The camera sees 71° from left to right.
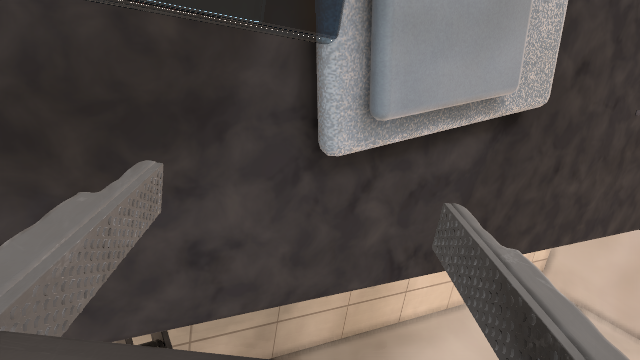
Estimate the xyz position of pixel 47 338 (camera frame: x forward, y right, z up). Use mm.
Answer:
(72, -44, -26)

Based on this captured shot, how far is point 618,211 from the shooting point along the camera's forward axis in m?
0.87

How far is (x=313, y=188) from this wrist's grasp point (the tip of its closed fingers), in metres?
0.24

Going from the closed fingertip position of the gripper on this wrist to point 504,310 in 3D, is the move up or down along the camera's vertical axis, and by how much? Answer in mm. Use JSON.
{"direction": "down", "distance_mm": 29}

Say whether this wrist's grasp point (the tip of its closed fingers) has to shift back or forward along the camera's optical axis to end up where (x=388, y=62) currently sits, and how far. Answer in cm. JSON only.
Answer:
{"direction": "forward", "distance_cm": 17.4}

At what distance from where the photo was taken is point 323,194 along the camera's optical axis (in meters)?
0.46

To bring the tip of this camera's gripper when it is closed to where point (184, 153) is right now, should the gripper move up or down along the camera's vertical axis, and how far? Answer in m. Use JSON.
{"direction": "up", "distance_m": 0.034}

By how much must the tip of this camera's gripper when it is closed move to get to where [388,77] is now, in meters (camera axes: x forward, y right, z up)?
(0.179, 0.067, 0.102)

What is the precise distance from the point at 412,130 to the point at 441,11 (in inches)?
4.59

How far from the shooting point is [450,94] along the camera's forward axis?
43.4 centimetres

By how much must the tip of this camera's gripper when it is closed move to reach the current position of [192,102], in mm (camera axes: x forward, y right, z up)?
(148, -94, 74)

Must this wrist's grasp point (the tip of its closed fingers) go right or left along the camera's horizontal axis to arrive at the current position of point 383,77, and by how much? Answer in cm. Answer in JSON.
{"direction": "right", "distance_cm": 6.3}

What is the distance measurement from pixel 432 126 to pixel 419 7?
0.433 ft

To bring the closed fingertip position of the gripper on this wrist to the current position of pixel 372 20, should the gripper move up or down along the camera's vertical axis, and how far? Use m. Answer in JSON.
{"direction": "up", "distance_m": 0.147}

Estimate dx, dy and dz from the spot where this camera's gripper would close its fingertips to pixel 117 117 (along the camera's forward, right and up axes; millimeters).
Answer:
(123, -142, 59)

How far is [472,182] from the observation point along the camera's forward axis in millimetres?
587

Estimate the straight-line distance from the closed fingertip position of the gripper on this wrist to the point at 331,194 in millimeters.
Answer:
259

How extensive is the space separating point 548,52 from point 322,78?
30.9cm

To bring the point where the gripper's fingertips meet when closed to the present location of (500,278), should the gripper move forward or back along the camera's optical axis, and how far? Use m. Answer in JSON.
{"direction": "back", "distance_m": 0.060}

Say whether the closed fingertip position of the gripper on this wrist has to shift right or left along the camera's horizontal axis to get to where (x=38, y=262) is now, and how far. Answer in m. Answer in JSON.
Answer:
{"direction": "left", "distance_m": 0.062}
